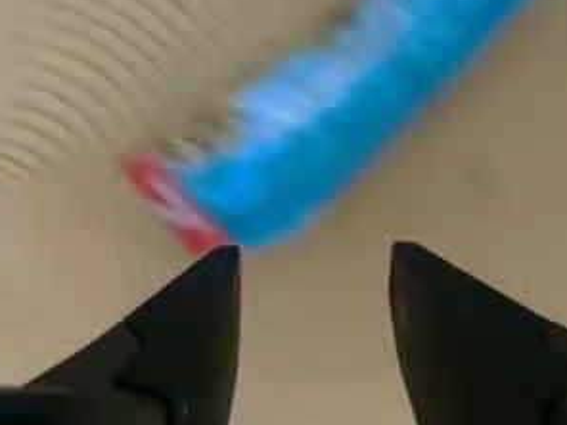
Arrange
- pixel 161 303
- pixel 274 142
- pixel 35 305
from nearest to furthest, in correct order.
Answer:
pixel 161 303 → pixel 274 142 → pixel 35 305

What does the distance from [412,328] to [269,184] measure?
0.190 feet

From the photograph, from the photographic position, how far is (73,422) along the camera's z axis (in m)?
0.037

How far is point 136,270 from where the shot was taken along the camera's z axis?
0.522 feet

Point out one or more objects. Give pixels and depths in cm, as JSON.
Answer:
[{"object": "blue granola bar", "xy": [364, 87], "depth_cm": 13.8}]

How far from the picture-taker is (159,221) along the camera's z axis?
6.21 inches

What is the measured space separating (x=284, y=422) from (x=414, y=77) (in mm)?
90

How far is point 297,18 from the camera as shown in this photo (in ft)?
0.500

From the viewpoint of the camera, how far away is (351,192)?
154 millimetres

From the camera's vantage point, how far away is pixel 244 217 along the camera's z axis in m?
0.144

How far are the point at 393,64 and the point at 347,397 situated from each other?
82mm

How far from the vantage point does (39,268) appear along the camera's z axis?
160mm

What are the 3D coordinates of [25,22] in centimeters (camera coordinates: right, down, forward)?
(-6.7, -4.9, 15.5)

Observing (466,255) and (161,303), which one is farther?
(466,255)

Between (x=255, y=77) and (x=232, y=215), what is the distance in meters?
0.036

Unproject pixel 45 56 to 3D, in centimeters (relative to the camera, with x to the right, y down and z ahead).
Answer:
(-6.2, -4.0, 15.6)

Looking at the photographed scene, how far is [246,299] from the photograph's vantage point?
0.515 feet
